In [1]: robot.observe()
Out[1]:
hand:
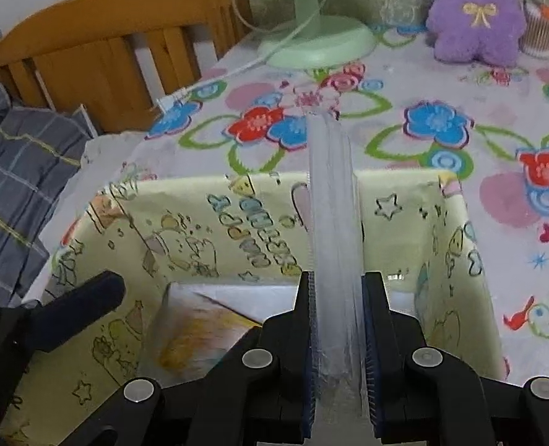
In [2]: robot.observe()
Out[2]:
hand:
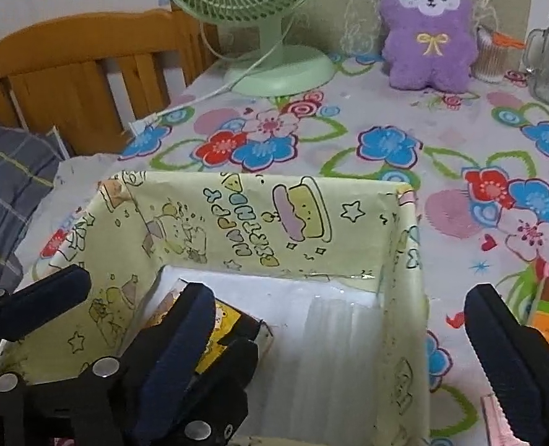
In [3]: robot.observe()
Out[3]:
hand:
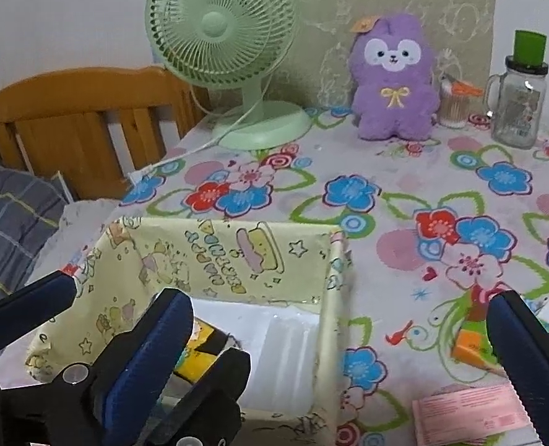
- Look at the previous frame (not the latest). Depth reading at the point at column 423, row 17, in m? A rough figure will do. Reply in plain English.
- Its depth is about 0.44 metres.
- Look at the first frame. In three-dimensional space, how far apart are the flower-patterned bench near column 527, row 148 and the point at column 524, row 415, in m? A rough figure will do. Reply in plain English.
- Best guess: 0.33 metres.
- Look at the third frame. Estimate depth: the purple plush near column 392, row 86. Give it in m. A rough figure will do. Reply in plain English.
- Maybe 0.54 metres.
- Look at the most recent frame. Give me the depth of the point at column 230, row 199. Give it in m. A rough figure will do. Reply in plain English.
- 0.50 metres from the camera.
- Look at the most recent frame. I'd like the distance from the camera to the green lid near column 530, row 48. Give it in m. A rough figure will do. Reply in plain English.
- The camera is 0.42 metres from the green lid near column 530, row 48.
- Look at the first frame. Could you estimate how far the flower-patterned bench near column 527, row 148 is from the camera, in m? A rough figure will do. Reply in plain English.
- 0.30 metres or so.
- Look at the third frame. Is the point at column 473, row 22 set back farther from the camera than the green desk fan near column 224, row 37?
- yep
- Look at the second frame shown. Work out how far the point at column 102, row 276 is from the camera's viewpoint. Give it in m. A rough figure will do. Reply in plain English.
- 0.23 metres or so.
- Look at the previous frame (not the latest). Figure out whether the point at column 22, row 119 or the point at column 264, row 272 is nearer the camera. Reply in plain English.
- It looks like the point at column 264, row 272 is nearer.
